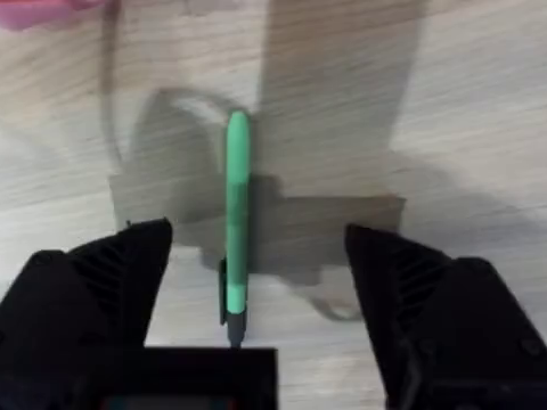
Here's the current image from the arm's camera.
(1) What is the distance between the camera and point <449, 126> (cm)? Format: JSON
Solution: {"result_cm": 17.5}
(2) Are the camera and the green pen at pixel <236, 211> separated by more than 30 centimetres? Format: JSON
Solution: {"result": false}
(3) Next, the distance between point <334, 153> and the bench at pixel <501, 103>. [cm] Format: JSON
Solution: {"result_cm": 6.8}
(4) Tell me the distance between the green pen at pixel <236, 211> and point <479, 49>. [cm] Format: JSON
Solution: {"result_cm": 11.8}
(5) Is the bench at pixel <501, 103> less than 10 centimetres from the camera? Format: JSON
Solution: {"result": false}
(6) What is the distance between point <449, 126> and point <177, 242>, measured point to point (cm)? Format: JSON
Solution: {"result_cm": 13.9}
